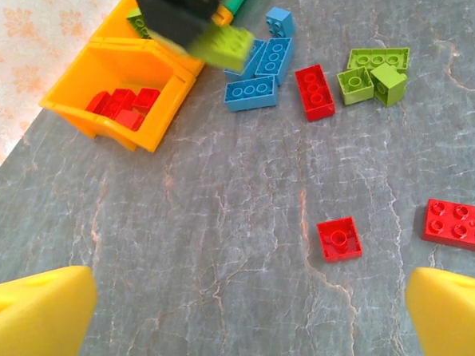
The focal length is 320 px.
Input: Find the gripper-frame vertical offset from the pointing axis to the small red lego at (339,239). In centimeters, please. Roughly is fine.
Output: down 11 cm
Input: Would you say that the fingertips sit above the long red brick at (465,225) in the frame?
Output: nope
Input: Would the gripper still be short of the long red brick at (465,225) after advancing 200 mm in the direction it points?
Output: nope
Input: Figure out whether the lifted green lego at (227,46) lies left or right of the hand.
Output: left
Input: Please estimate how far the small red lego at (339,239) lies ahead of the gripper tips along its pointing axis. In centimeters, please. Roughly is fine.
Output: approximately 15 cm
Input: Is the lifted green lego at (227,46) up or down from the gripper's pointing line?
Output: up
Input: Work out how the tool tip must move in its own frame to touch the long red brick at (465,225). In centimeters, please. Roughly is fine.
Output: right 17 cm, down 8 cm, forward 13 cm
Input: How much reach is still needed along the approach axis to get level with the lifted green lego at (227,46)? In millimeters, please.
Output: approximately 218 mm
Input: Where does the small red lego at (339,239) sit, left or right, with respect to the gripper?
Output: right
